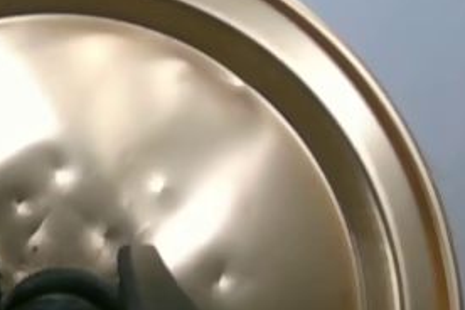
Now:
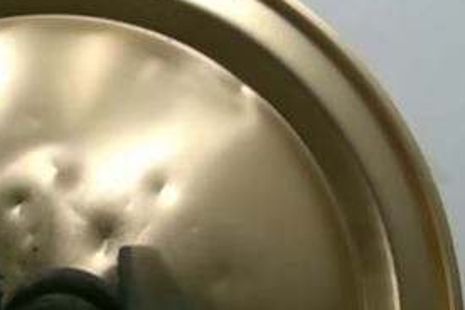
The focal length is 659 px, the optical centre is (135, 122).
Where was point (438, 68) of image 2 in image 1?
out of view
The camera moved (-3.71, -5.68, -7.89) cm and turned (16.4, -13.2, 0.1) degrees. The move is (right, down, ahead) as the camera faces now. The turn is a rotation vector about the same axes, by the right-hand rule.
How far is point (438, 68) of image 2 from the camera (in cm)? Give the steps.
Match in image 1: out of view, so can't triangulate
Depth by eye ≈ 47.7 cm
